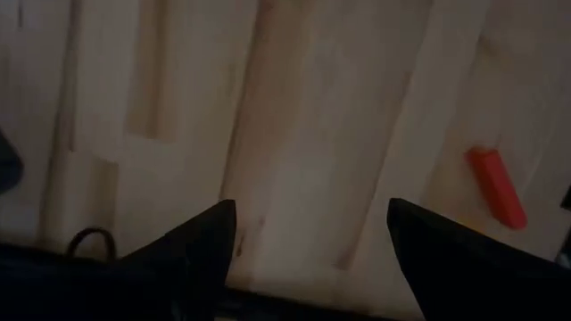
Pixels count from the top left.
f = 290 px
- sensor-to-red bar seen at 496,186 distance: 24.2 centimetres
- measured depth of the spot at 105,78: 24.0 centimetres
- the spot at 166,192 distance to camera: 26.2 centimetres
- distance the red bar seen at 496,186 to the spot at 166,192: 28.8 centimetres
